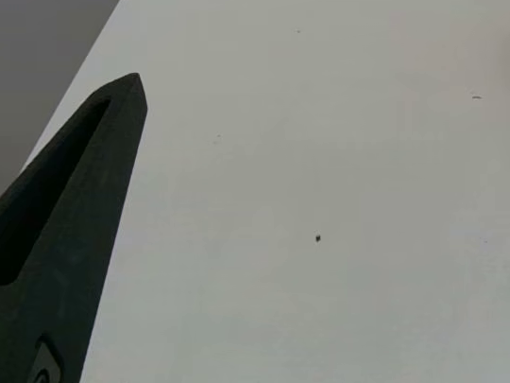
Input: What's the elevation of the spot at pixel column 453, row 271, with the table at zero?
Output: 0.0 cm
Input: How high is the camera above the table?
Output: 29.2 cm
